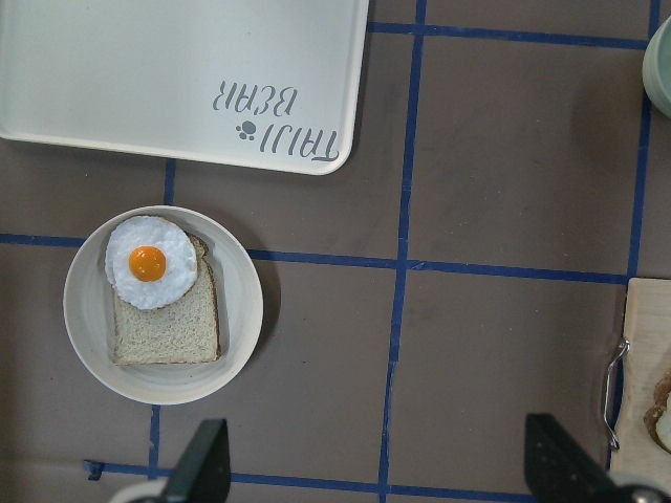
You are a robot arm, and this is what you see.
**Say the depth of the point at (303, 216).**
~19.7 in

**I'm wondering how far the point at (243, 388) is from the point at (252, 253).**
~5.6 in

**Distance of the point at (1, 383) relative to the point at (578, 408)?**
~23.9 in

